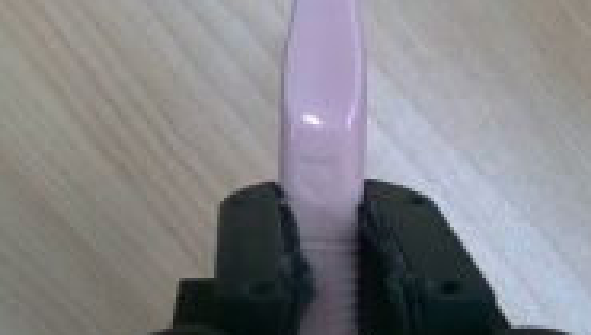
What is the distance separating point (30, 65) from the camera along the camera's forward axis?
0.664 feet

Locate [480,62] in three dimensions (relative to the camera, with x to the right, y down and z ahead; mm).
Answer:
(53, -30, 205)

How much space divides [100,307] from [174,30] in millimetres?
83

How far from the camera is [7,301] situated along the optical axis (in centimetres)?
19.2

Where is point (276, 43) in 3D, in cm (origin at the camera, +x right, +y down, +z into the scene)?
(-0.6, -3.6, 20.5)

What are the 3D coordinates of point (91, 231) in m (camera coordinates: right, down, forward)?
(-0.059, 0.018, 0.195)

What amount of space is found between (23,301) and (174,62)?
0.267 ft

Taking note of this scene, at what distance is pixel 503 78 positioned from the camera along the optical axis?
0.205 metres

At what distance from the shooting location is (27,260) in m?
0.194

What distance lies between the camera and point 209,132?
20.1cm

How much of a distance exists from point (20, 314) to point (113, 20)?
0.294 ft

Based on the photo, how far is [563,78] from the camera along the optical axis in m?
0.205

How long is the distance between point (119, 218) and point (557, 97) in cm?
13.1

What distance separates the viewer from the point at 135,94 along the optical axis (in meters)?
0.202

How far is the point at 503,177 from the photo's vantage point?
0.201 meters

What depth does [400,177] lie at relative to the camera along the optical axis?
7.88 inches

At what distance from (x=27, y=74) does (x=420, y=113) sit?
115 millimetres
